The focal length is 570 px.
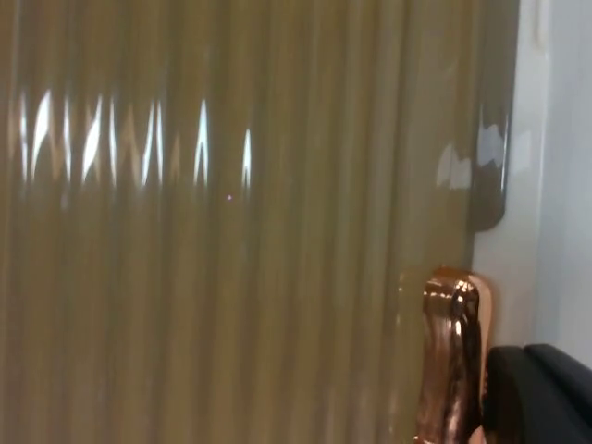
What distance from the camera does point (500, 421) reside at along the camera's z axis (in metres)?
0.109

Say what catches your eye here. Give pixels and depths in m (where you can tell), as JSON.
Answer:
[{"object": "ribbed lid", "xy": [232, 232]}, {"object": "copper-coloured handle", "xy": [452, 355], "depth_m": 0.127}]

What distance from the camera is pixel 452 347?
0.419 feet
